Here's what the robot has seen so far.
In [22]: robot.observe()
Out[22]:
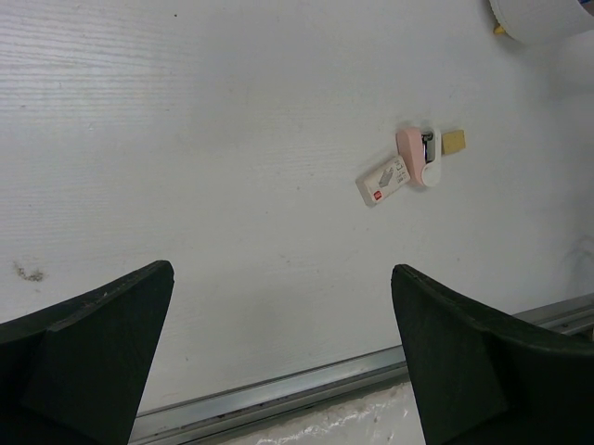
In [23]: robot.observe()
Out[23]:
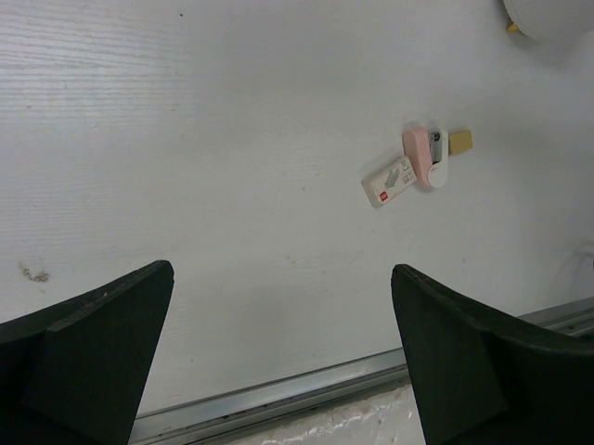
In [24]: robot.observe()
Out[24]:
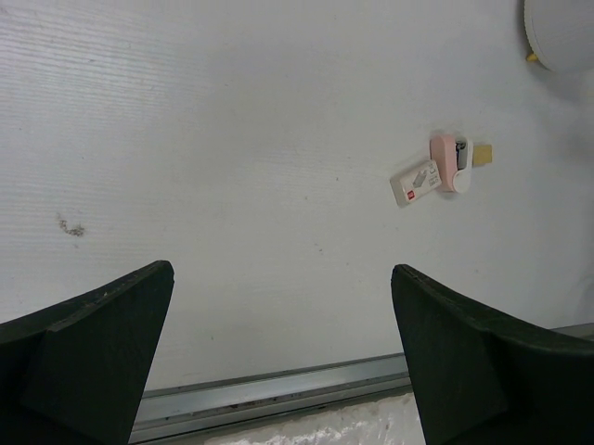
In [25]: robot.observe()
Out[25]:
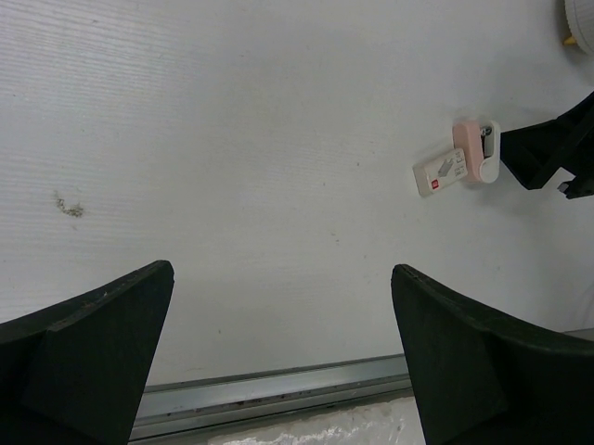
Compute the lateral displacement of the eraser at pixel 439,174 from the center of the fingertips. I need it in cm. right by 14.9cm
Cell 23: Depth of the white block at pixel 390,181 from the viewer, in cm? around 37.1cm
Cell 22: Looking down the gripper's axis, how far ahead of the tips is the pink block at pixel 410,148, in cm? around 21.9cm
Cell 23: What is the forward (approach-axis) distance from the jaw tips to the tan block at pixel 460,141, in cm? around 25.0cm
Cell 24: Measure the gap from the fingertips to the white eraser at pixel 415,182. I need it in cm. around 27.9cm
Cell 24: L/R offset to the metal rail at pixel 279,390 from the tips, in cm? left by 0.8cm
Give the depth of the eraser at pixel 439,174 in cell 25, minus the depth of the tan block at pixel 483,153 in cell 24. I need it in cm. -6.9cm
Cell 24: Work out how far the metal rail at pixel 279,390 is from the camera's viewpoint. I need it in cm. around 36.7cm
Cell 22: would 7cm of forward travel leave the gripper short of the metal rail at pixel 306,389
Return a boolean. false
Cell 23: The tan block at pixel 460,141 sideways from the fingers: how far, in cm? right by 19.0cm
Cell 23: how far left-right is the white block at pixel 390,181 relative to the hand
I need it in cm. right by 10.4cm
